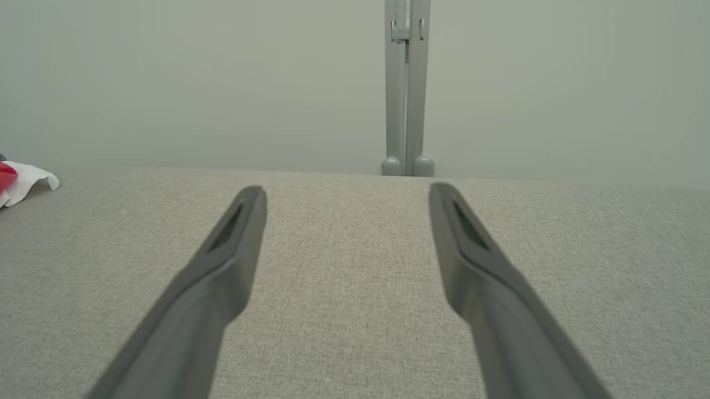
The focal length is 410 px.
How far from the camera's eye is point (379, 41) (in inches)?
26.25

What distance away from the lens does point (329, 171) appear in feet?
2.636

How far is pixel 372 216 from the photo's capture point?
0.399 metres

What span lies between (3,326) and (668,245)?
538mm

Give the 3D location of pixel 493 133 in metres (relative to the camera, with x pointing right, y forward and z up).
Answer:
(0.245, 0.730, 0.118)

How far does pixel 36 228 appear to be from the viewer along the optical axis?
403 millimetres

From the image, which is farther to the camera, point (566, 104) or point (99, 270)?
point (566, 104)

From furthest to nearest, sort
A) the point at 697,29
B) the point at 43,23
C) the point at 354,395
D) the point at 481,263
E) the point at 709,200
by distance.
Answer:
the point at 43,23, the point at 697,29, the point at 709,200, the point at 354,395, the point at 481,263

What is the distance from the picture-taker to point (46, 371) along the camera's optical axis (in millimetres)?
267

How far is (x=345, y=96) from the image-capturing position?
0.724 meters

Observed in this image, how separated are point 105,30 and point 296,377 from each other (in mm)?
750

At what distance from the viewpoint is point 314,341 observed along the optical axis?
28.1 centimetres

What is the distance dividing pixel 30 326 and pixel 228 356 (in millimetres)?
162

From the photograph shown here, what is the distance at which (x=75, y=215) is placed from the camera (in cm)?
42.2

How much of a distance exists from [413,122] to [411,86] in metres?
0.066

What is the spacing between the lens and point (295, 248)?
1.179ft

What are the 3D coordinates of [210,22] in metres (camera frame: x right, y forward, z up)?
(-0.253, 0.680, 0.310)

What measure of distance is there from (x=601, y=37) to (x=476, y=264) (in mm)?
695

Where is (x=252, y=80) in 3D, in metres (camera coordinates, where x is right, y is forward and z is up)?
(-0.189, 0.727, 0.218)

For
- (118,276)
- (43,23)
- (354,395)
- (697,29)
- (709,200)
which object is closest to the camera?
(354,395)

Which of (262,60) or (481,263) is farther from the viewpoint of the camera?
(262,60)

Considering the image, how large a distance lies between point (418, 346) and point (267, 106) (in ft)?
1.911

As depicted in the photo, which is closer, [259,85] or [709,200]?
[709,200]
